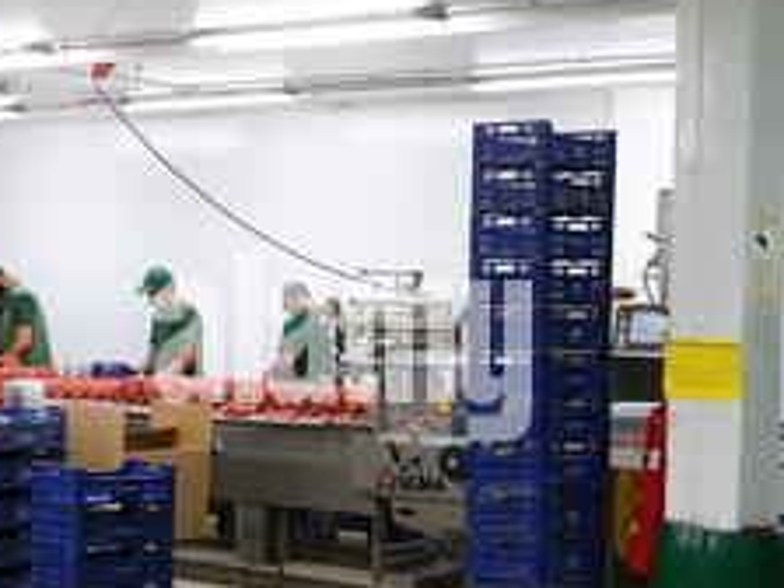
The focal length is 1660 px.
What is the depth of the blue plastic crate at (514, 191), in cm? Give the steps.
Edges: (470, 191), (549, 191)
Actual size ≈ 30.7 cm
Size in pixels = 549 − 470 = 79 px
Depth = focal length × actual size / size in pixels = 1660 × 30.7 / 79 = 645.1 cm
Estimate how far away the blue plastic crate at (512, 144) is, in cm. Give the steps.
Edges: (471, 145), (549, 144)
Actual size ≈ 30.4 cm
Size in pixels = √((549 − 471)² + (145 − 144)²) = 78 px
Depth = focal length × actual size / size in pixels = 1660 × 30.4 / 78 = 647.0 cm
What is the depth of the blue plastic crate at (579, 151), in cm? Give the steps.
Edges: (550, 151), (616, 151)
Actual size ≈ 26.1 cm
Size in pixels = 616 − 550 = 66 px
Depth = focal length × actual size / size in pixels = 1660 × 26.1 / 66 = 656.5 cm
